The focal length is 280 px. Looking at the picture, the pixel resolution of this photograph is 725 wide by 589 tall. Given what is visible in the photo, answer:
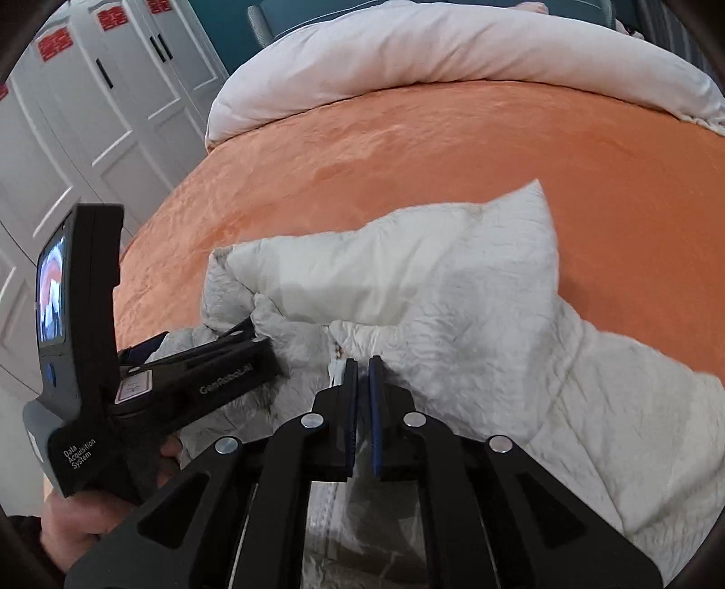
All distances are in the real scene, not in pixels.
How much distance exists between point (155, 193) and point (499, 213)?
1421 mm

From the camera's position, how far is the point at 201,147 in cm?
121.9

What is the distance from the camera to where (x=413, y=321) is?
0.12 meters

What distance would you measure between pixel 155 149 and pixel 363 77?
1.14 meters

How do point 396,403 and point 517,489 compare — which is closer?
point 517,489

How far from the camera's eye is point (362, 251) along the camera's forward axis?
14.4 centimetres

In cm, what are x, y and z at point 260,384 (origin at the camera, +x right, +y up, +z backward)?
(-5.2, -4.7, -13.0)

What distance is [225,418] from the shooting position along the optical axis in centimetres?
13.0

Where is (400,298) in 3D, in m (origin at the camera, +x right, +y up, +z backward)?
(0.018, -0.002, -0.132)

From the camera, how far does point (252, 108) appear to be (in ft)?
1.85

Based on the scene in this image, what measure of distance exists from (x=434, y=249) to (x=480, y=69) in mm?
511

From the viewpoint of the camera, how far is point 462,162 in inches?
8.74

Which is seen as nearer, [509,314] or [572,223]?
[509,314]

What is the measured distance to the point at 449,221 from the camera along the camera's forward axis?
0.13 meters

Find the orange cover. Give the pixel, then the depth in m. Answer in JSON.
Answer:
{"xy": [408, 145], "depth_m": 0.270}

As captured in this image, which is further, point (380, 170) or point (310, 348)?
point (380, 170)

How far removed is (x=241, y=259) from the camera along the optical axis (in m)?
0.17

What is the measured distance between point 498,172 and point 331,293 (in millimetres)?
174
